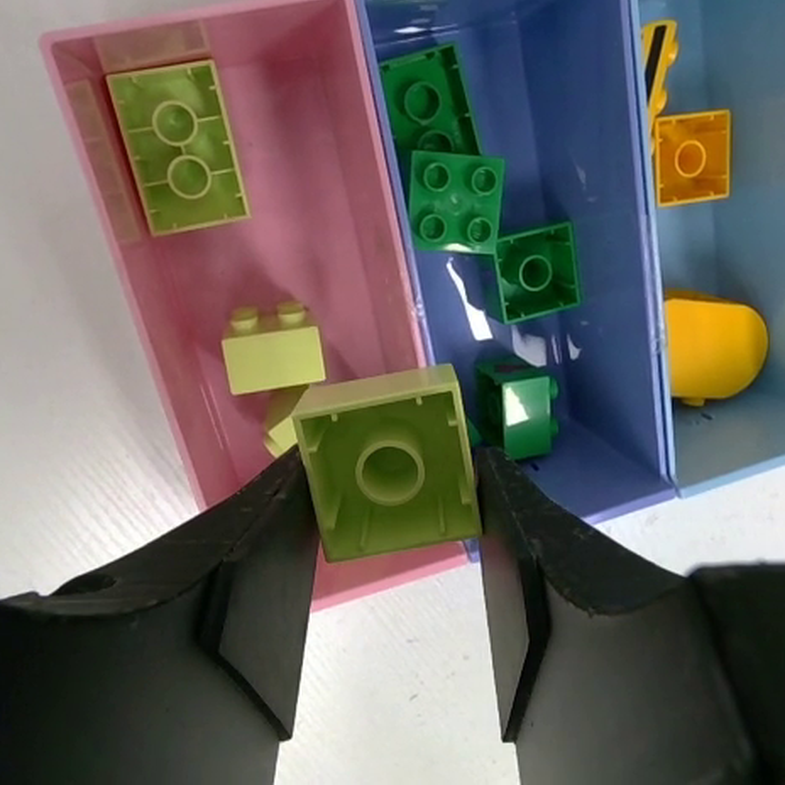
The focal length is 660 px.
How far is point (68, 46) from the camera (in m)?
0.155
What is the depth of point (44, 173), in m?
0.218
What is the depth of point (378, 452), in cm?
13.6
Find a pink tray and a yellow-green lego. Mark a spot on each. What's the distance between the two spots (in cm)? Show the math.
Pink tray: at (318, 244), depth ≈ 24.2 cm
Yellow-green lego: at (273, 352), depth ≈ 21.6 cm
Gap across the image ≈ 4.2 cm
Depth gap = 24.2 − 21.6 = 2.6 cm
Total distance = √(gap across the image² + depth gap²) = √(4.2² + 2.6²) = 4.9 cm
